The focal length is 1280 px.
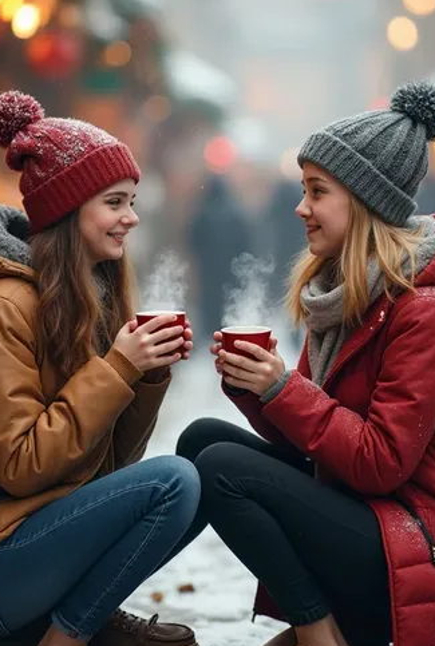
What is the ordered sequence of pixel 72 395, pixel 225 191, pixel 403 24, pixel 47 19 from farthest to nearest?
1. pixel 403 24
2. pixel 225 191
3. pixel 47 19
4. pixel 72 395

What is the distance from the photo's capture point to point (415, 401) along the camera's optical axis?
11.7 ft

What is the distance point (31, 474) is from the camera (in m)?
3.50

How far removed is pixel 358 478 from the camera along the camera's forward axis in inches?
143

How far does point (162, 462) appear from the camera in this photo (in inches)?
145

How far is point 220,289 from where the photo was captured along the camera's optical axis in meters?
14.0

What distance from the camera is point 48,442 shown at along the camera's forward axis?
137 inches

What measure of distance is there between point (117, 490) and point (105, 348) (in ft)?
1.62

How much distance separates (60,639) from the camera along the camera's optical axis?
369cm

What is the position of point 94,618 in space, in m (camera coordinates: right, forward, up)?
(-0.35, 3.68, -0.85)

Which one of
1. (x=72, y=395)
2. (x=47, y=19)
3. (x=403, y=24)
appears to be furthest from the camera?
(x=403, y=24)

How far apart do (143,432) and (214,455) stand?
0.29m

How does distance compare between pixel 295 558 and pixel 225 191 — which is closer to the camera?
pixel 295 558

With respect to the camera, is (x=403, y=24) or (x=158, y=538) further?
(x=403, y=24)

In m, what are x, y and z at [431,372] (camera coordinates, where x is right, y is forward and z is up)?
(0.60, 3.59, -0.14)

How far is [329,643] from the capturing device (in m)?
3.76

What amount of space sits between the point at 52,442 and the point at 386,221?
119 cm

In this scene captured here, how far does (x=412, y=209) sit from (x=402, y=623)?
1.22 m

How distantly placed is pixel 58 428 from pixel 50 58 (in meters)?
8.74

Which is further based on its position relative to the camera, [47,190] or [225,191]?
[225,191]

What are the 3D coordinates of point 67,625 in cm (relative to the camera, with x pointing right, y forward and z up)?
(-43, 368, -86)

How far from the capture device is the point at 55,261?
375 centimetres

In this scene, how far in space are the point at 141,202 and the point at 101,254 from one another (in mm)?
12798
